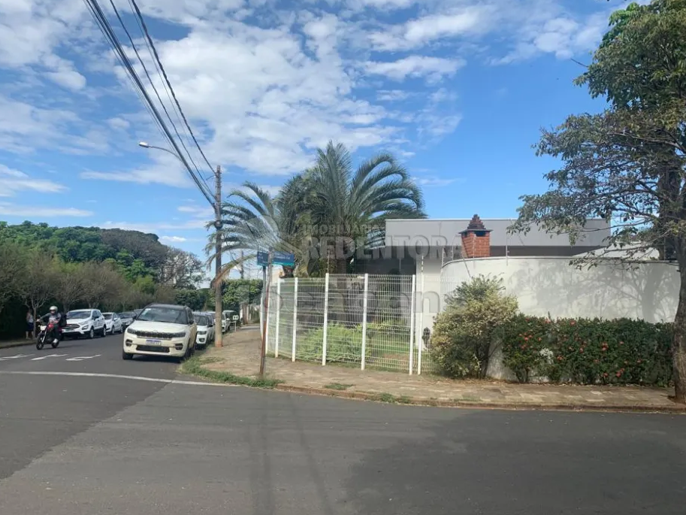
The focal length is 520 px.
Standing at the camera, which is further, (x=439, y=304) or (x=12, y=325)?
(x=12, y=325)

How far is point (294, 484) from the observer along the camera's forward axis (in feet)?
16.1

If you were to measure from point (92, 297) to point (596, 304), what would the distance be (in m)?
34.4

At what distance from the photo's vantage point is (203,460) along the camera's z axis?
5.59 meters

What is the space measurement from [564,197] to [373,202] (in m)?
9.03

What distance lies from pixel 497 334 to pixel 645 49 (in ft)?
20.2

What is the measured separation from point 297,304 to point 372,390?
4916mm

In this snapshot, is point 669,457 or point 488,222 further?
point 488,222

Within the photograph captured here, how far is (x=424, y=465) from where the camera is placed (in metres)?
5.62

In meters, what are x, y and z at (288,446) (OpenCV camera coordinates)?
(-0.66, 2.28, 6.23)

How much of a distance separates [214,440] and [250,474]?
1.43 meters

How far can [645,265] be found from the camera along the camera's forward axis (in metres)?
11.6

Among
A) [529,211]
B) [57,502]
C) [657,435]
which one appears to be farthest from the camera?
[529,211]

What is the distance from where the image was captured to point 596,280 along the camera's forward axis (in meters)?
11.7

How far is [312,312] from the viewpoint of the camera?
14279 millimetres

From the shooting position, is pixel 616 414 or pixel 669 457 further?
pixel 616 414

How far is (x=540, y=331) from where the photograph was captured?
37.0ft

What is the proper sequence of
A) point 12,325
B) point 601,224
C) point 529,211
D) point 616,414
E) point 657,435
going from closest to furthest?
1. point 657,435
2. point 616,414
3. point 529,211
4. point 601,224
5. point 12,325

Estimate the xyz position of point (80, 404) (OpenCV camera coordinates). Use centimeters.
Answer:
(-423, 237, 842)

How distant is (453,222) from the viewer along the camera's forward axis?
18.5 m

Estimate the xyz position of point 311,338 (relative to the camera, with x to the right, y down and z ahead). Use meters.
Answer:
(-0.88, 2.27, 14.44)

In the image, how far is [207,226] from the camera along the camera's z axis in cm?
2146

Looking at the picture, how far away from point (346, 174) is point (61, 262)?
2614 cm
